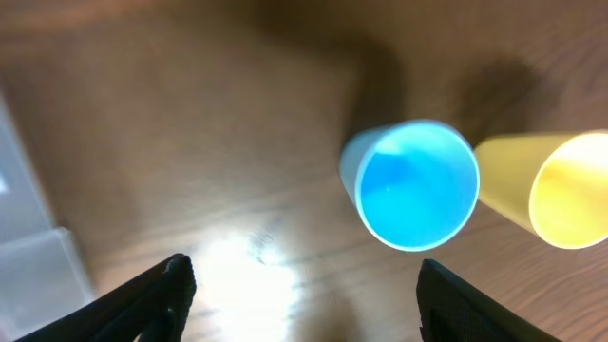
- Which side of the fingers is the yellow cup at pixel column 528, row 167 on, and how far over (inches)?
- right by 5.7 inches
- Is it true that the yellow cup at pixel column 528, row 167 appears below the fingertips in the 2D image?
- no
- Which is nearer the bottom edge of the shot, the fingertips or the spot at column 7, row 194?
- the fingertips
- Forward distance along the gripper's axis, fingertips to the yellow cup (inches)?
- approximately 4.3 inches
